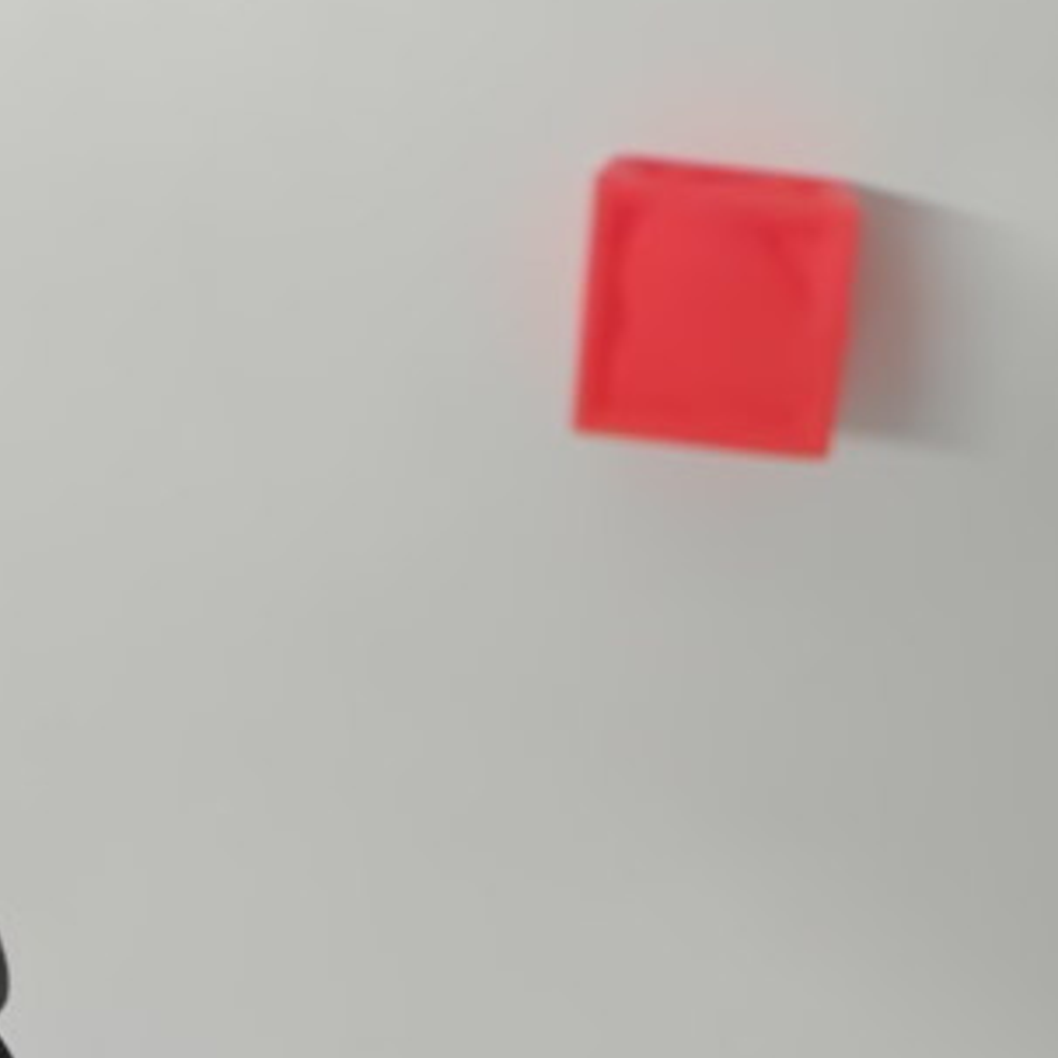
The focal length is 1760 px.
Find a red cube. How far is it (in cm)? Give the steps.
Location: (714, 333)
Edges: (589, 292), (846, 322)
Apparent size = √((846 - 589)² + (322 - 292)²) = 259 px
Actual size ≈ 5.3 cm
Distance = focal length × actual size / apparent size = 1760 × 5.3 / 259 = 36.0 cm
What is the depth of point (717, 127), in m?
0.397
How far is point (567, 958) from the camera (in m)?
0.453
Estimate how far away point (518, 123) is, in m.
0.397
